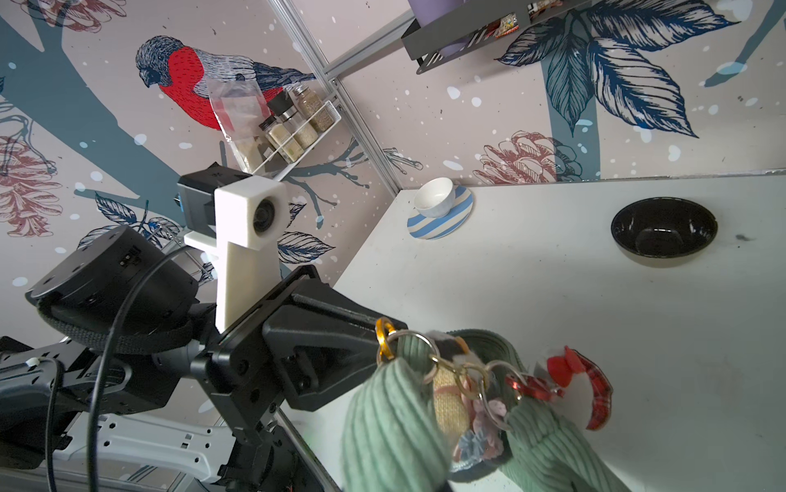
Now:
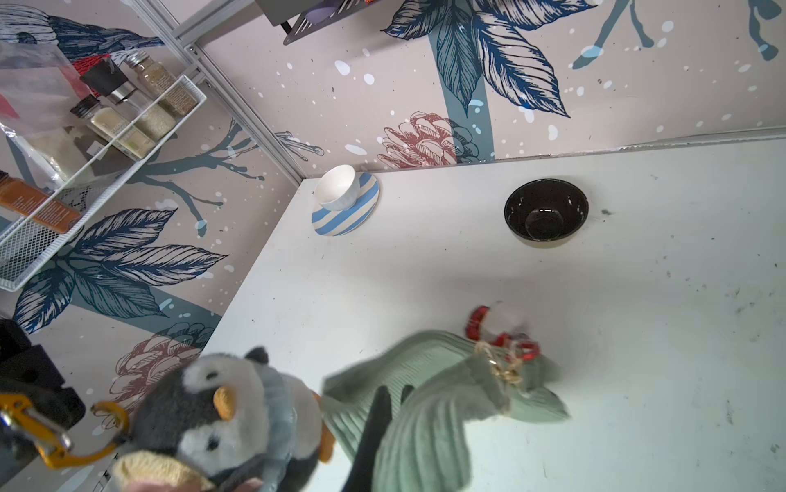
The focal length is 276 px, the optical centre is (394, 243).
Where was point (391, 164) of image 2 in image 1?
[485, 180]
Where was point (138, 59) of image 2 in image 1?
[301, 89]
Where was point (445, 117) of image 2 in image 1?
[548, 136]
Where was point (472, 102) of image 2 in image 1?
[579, 122]
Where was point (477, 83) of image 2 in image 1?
[588, 103]
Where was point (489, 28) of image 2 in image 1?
[606, 52]
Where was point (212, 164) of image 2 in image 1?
[334, 171]
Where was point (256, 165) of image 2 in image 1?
[364, 175]
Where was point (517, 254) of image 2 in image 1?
[622, 270]
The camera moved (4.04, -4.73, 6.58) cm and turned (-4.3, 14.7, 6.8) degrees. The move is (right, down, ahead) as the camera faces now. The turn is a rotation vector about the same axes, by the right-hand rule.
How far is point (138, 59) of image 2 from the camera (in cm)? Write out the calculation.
Match in image 1: (301, 89)
Lens distortion: small, but non-square pixels can throw off triangulation
Depth ≈ 52.9 cm
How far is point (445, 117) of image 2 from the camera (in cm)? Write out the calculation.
Match in image 1: (548, 136)
Lens distortion: small, but non-square pixels can throw off triangulation
Depth ≈ 60.5 cm
